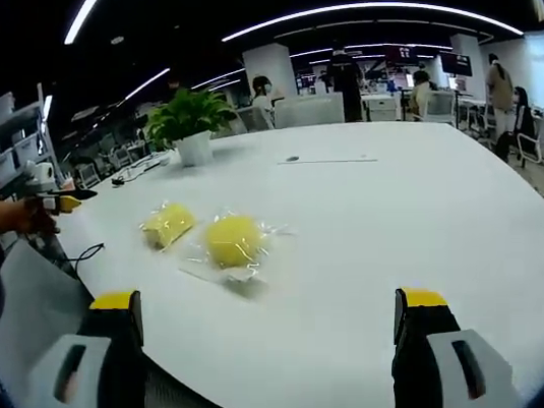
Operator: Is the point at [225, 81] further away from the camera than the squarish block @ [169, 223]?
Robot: Yes
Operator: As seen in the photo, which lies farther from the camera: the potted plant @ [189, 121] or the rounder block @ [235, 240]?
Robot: The potted plant
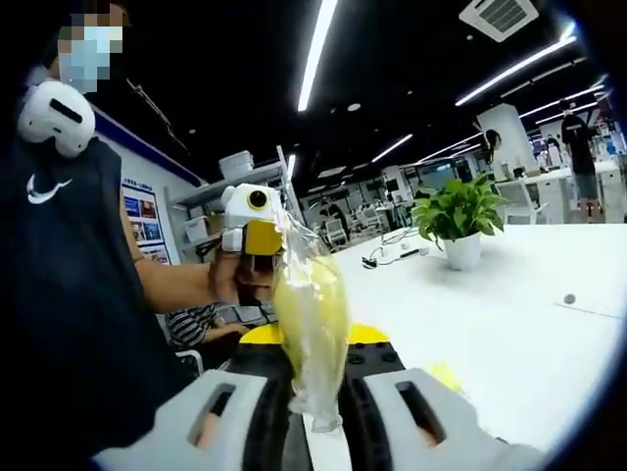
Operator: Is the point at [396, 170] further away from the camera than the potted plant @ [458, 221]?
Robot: Yes
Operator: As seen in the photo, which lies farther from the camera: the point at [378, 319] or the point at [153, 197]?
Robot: The point at [153, 197]
